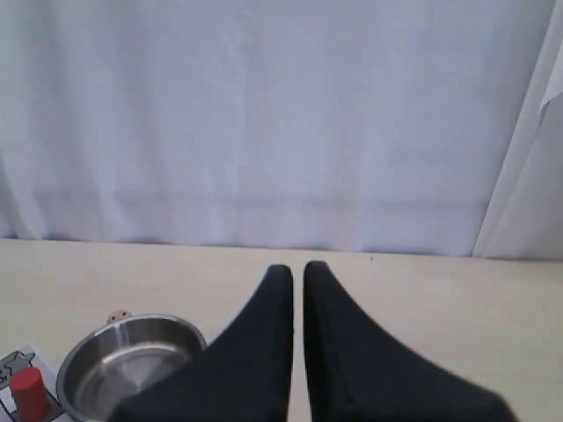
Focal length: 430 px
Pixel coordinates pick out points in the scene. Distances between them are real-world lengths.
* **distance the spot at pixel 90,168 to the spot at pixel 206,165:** 21.8 centimetres
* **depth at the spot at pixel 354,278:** 79.0 centimetres
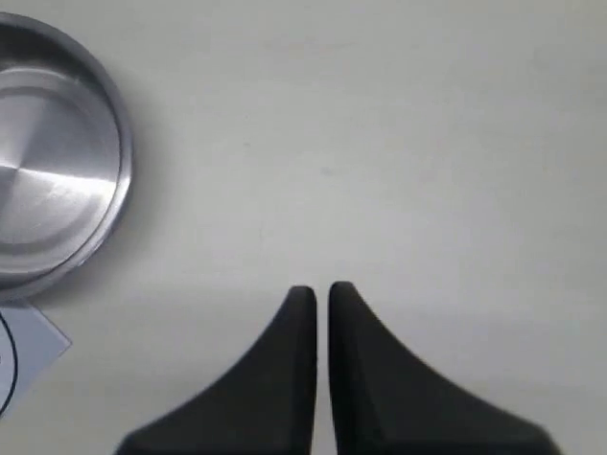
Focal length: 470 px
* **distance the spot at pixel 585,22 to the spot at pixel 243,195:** 28.7 centimetres
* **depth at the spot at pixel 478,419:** 6.0 centimetres
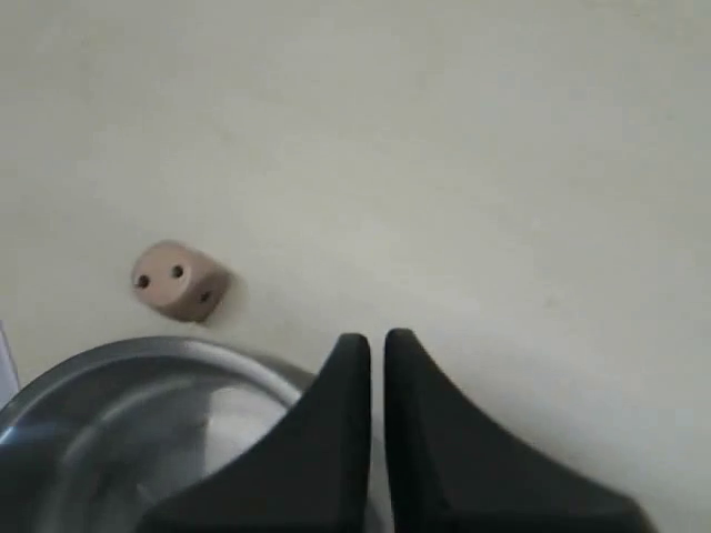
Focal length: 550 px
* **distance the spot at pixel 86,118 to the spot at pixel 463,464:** 29.6 centimetres
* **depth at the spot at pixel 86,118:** 29.8 centimetres
